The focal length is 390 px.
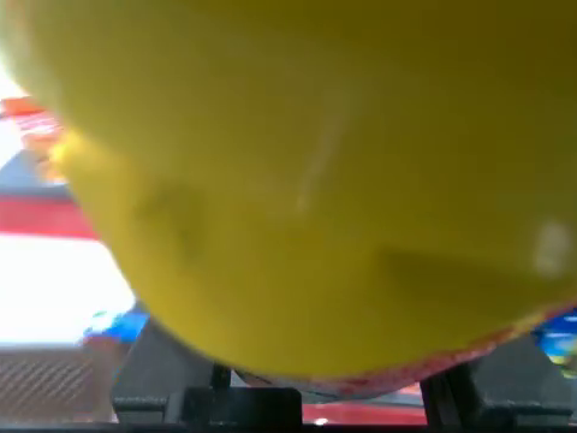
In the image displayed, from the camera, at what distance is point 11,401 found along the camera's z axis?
279 mm

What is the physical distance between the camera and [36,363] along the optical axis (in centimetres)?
29.5

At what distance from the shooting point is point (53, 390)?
0.939 ft

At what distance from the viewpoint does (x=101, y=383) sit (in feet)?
0.969
